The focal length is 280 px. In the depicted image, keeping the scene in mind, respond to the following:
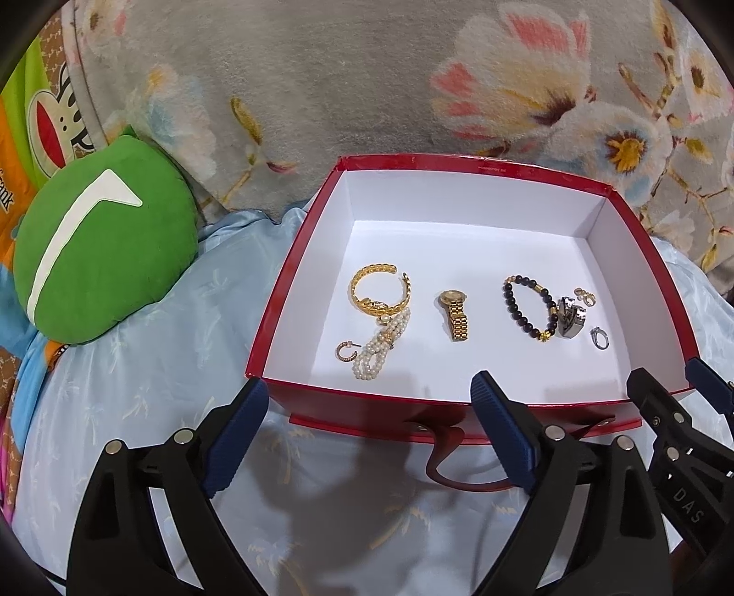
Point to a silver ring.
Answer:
[599, 339]

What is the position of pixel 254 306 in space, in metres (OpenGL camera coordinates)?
(-0.113, -0.009, -0.268)

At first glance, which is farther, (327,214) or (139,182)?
(139,182)

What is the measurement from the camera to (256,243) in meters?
0.330

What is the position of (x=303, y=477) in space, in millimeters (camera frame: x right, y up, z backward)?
(-46, -130, -170)

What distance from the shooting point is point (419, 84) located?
228 millimetres

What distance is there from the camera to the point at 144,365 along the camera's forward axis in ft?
0.771

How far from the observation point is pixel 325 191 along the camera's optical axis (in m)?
0.243

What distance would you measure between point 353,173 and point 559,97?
25.4 centimetres

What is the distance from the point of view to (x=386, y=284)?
0.276m

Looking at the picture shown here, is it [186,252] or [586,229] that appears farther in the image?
[186,252]

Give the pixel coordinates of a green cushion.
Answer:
(101, 247)

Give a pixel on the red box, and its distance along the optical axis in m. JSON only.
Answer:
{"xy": [292, 293], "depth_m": 0.191}

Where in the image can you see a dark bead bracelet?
(526, 308)

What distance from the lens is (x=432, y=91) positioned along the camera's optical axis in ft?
0.762

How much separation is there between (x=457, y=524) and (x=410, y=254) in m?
0.256

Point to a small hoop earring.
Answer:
(344, 351)

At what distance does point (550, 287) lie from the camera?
0.253m

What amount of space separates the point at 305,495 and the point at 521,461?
0.529 feet

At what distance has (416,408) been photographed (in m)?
0.125

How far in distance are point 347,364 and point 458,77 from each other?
299 mm

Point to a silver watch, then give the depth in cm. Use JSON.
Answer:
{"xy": [570, 319], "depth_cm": 20.8}

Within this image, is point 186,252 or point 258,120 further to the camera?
point 186,252
